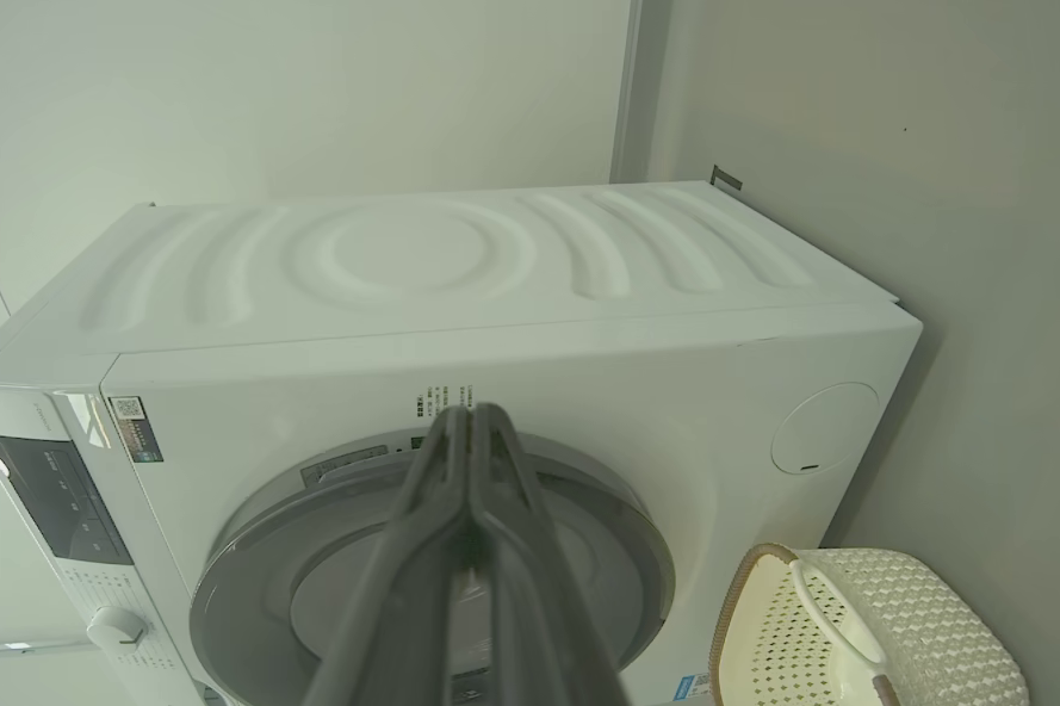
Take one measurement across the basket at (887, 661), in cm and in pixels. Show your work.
Real span ≈ 30.0 cm
Opposite edges: (711, 661), (1012, 661)
Span in pixels = 1012 − 711 = 301 px
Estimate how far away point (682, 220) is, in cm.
71.7
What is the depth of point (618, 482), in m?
0.552
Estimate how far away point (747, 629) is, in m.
0.663
